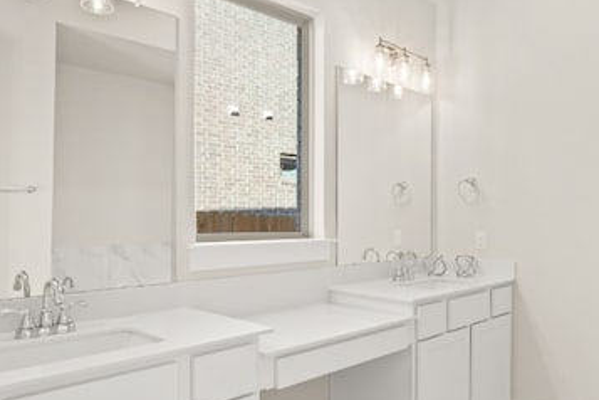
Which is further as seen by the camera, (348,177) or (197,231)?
(348,177)

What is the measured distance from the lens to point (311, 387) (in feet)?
8.68

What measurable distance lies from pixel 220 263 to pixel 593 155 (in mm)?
1968

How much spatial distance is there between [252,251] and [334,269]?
0.53 m

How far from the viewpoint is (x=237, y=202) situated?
2.56m

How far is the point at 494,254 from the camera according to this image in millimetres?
3116

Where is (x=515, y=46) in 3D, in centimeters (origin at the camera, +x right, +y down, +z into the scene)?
(127, -90, 302)

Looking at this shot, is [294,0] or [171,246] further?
[294,0]

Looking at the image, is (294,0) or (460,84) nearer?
(294,0)

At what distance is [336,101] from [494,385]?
1.77 meters

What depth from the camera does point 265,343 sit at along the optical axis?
1.97 metres

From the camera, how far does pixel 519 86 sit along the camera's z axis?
2991 mm

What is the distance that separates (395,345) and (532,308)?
1.12 metres

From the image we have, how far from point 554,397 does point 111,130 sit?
2584 millimetres

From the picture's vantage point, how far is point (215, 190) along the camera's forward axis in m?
2.49

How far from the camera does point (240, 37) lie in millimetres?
2594

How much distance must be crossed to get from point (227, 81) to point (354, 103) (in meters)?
0.73

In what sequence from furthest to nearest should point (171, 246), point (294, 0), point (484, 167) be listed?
point (484, 167)
point (294, 0)
point (171, 246)

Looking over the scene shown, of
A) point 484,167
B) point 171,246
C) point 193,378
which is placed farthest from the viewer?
point 484,167

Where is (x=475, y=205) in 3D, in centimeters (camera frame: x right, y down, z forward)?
(110, 4, 321)

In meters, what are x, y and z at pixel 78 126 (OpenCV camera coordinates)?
(-0.75, -0.25, 1.99)

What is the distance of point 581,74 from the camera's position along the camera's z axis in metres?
2.71

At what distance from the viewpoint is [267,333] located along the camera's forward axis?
1.87 m
